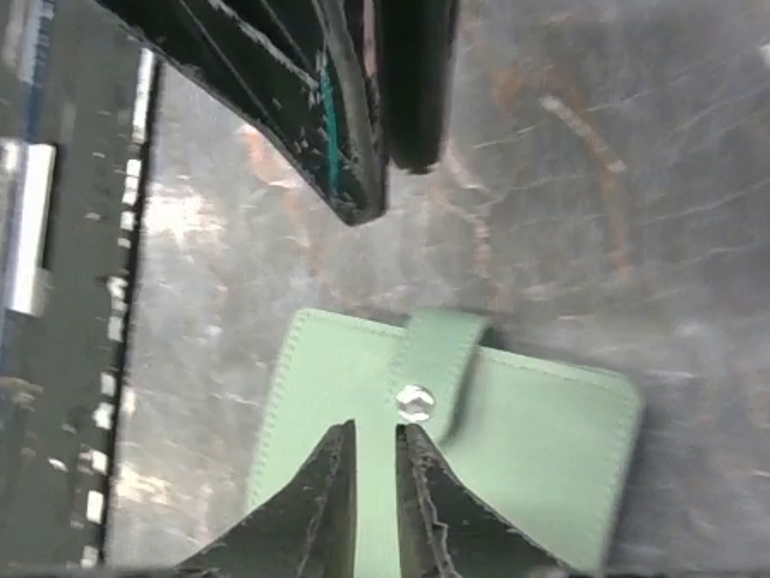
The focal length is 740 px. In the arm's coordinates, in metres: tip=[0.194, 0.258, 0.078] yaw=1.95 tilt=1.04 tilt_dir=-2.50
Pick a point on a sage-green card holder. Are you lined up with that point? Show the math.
Sage-green card holder: at (529, 421)
Spot straight below the gripper: (481, 434)
Error right in the picture ≈ 0.019 m
Error up in the picture ≈ 0.003 m
Picture right, in the arm's axes = (cos(yaw), sin(yaw)) = (cos(1.95), sin(1.95)) = (-0.370, 0.929)
Picture up, in the arm's axes = (-sin(yaw), cos(yaw)) = (-0.929, -0.370)
Move = error right × picture right + error up × picture up = 0.019 × (-0.370, 0.929) + 0.003 × (-0.929, -0.370) = (-0.010, 0.017) m
New position = tip + move = (0.194, 0.258) + (-0.010, 0.017) = (0.184, 0.275) m
Distance to move = √((-0.010)² + 0.017²) = 0.01972 m
Lined up (within 0.02 m)? 0.01972 < 0.02, so yes
